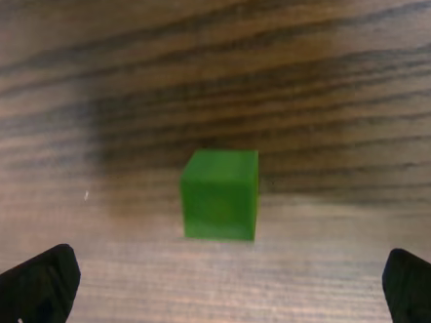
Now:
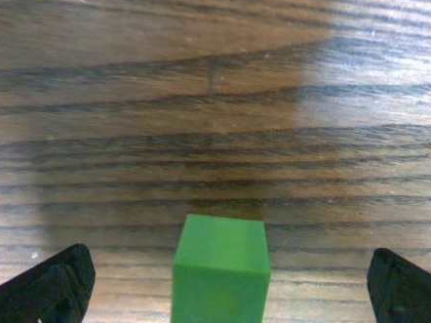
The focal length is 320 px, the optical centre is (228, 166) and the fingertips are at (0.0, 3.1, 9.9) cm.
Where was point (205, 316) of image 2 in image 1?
[210, 221]
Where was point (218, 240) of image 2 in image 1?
[217, 165]
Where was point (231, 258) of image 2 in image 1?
[225, 175]
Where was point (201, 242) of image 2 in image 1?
[203, 167]
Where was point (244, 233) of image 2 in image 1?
[238, 159]
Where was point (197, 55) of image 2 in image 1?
[183, 16]
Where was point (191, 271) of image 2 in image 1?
[195, 187]
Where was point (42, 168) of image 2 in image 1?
[83, 124]
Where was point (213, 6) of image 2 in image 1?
out of view
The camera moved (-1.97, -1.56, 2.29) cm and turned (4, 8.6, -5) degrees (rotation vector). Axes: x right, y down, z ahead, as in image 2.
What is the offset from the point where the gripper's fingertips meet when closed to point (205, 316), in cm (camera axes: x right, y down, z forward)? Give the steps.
Match in image 1: (210, 221)
Lens distortion: small
Without the rotation = (210, 221) rotated by (-4, -8.6, 5) degrees = (154, 242)
Disparity in y = 242 - 316 = -74 px
Pixels from centre = 242 - 166 = 76 px
Depth = (focal length * move down - pixels from centre * move ahead) / disparity = (320 * (-1.56) - 76 * 2.29) / (-74) = (-499.2 - 174.04) / (-74) = -673.24 / (-74) = 9.1 cm
Right of the camera = (x - centre x) * depth / focal length = (205 - 228) * 9.1 / 320 = -0.7 cm
Down from the camera = (y - centre y) * depth / focal length = (316 - 166) * 9.1 / 320 = 4.3 cm
From the fingertips = (right, down, depth) - fingertips = (-0.7, 4.3, 9.1) - (0.0, 3.1, 9.9) = (-0.7, 1.2, -0.8) cm
Is that point where the fingertips would close? yes
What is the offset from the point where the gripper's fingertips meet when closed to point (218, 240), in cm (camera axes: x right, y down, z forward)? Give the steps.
Match in image 1: (217, 165)
Lens distortion: small
Without the rotation = (217, 165) rotated by (-4, -8.6, 5) degrees = (167, 184)
Disparity in y = 184 - 240 = -56 px
Pixels from centre = 184 - 166 = 18 px
Depth = (focal length * move down - pixels from centre * move ahead) / disparity = (320 * (-1.56) - 18 * 2.29) / (-56) = (-499.2 - 41.22) / (-56) = -540.42 / (-56) = 9.7 cm
Right of the camera = (x - centre x) * depth / focal length = (218 - 228) * 9.7 / 320 = -0.3 cm
Down from the camera = (y - centre y) * depth / focal length = (240 - 166) * 9.7 / 320 = 2.2 cm
From the fingertips = (right, down, depth) - fingertips = (-0.3, 2.2, 9.7) - (0.0, 3.1, 9.9) = (-0.3, -0.9, -0.2) cm
Is that point where the fingertips would close? yes
